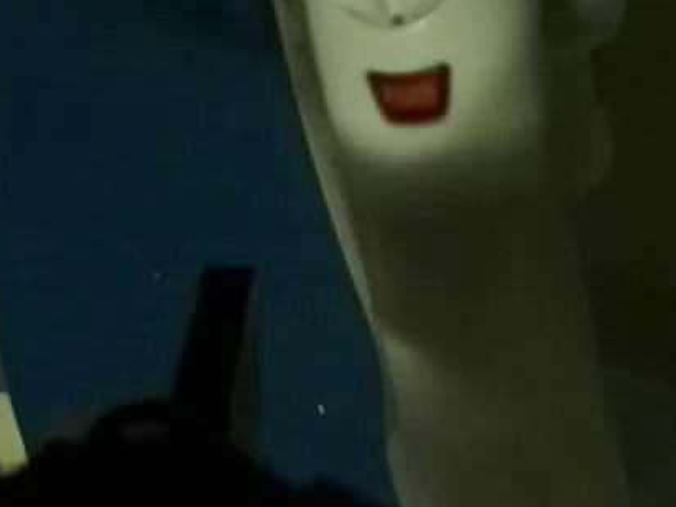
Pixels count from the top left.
From where the picture was taken, the spot at pixel (194, 56) is about 0.299 metres away.
From where the picture was taken, the spot at pixel (189, 206) is about 0.319 metres away.
From where the picture was taken, the spot at pixel (125, 227) is about 0.326 metres away.
From where the picture was taken, the spot at pixel (15, 297) is about 0.345 metres away.
From where the picture was taken, the spot at pixel (236, 111) is about 0.304 metres away.
From where the picture was taken, the spot at pixel (515, 260) is about 0.176 metres away.
